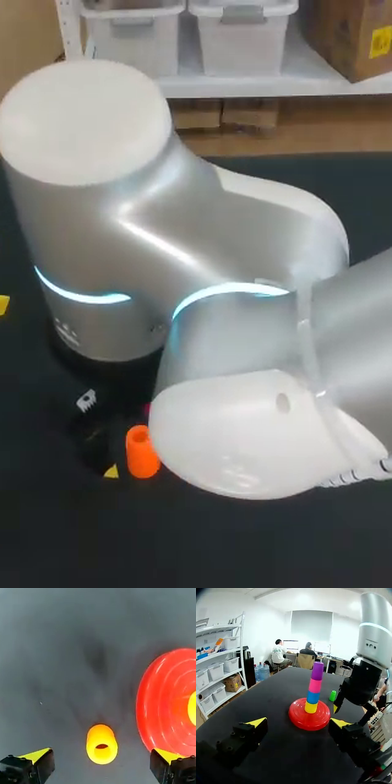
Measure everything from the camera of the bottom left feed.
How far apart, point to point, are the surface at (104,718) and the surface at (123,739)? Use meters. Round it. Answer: 0.04 m or so.
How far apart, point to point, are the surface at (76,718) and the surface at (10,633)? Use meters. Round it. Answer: 0.17 m or so.
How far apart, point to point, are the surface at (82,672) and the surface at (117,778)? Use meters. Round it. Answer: 0.14 m or so.
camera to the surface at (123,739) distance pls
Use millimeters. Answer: Estimated at 154 mm.
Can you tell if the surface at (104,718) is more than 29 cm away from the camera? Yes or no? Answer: No
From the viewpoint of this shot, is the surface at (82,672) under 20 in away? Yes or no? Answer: Yes
